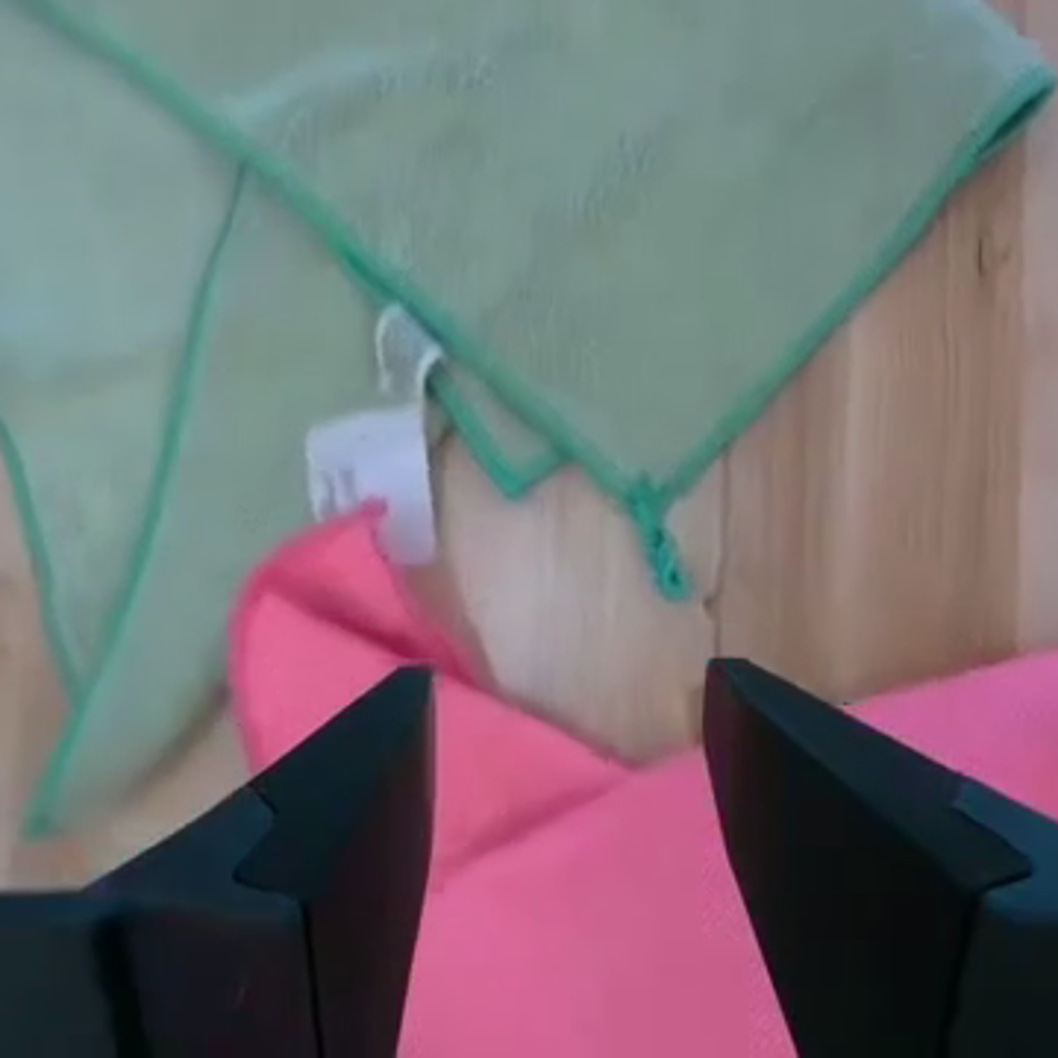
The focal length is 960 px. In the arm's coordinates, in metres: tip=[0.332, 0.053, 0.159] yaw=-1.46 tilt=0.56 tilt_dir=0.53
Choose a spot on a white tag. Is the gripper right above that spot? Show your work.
White tag: at (365, 468)
Spot straight below the gripper: (662, 695)
Gap right in the image ≈ -0.083 m
Gap up in the image ≈ 0.068 m
Image right, in the arm's axes = (cos(yaw), sin(yaw)) = (cos(-1.46), sin(-1.46)) = (0.111, -0.994)
Image up, in the arm's axes = (-sin(yaw), cos(yaw)) = (0.994, 0.111)
Move = gap right × image right + gap up × image up = -0.083 × (0.111, -0.994) + 0.068 × (0.994, 0.111) = (0.058, 0.090) m
Target = tip + move = (0.332, 0.053) + (0.058, 0.090) = (0.390, 0.143) m
Distance to move = √(0.058² + 0.090²) = 0.107 m
Lined up (within 0.02 m)? 0.107 ≥ 0.02, so no
